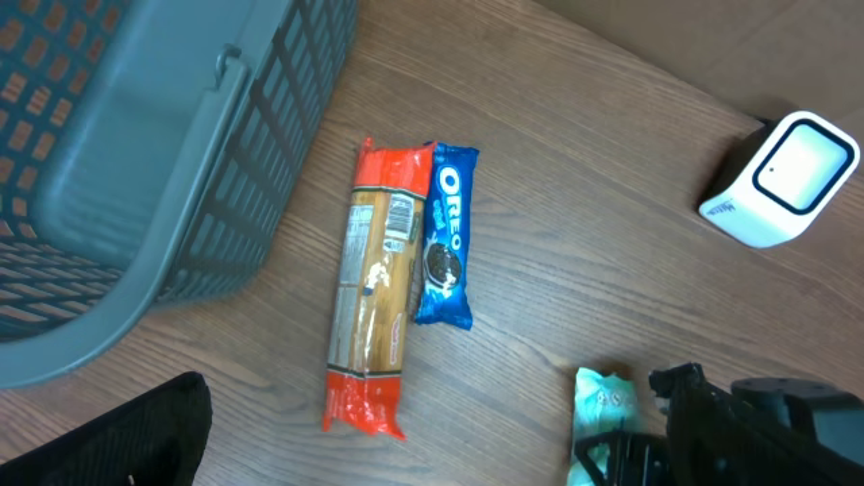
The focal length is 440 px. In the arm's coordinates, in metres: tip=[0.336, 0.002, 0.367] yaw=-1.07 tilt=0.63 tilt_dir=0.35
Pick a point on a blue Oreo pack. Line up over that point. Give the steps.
Blue Oreo pack: pixel (446, 308)
Where the gripper would land: (394, 336)
Gap right in the picture ~ 0.052 m
Gap up in the picture ~ 0.028 m
Picture right, in the arm's axes = (cos(yaw), sin(yaw)) = (cos(-1.07), sin(-1.07)) = (0.480, -0.877)
Picture up, in the arm's axes = (-sin(yaw), cos(yaw)) = (0.877, 0.480)
Move = gap right * picture right + gap up * picture up = 0.052 * (0.480, -0.877) + 0.028 * (0.877, 0.480) = (0.050, -0.032) m
Goal = tip + move = (0.336, 0.002) + (0.050, -0.032) = (0.386, -0.030) m
Length of the move = sqrt(0.050**2 + (-0.032)**2) = 0.059 m
Lined up before the move (within 0.02 m)? 0.059 >= 0.02, so no
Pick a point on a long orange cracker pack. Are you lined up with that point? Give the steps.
Long orange cracker pack: pixel (394, 169)
Where the gripper would land: (394, 336)
Gap right in the picture ~ -0.003 m
Gap up in the picture ~ 0.166 m
Picture right, in the arm's axes = (cos(yaw), sin(yaw)) = (cos(-1.07), sin(-1.07)) = (0.480, -0.877)
Picture up, in the arm's axes = (-sin(yaw), cos(yaw)) = (0.877, 0.480)
Move = gap right * picture right + gap up * picture up = -0.003 * (0.480, -0.877) + 0.166 * (0.877, 0.480) = (0.144, 0.082) m
Goal = tip + move = (0.336, 0.002) + (0.144, 0.082) = (0.480, 0.084) m
Length of the move = sqrt(0.144**2 + 0.082**2) = 0.166 m
Lined up (within 0.02 m)? 0.166 >= 0.02, so no
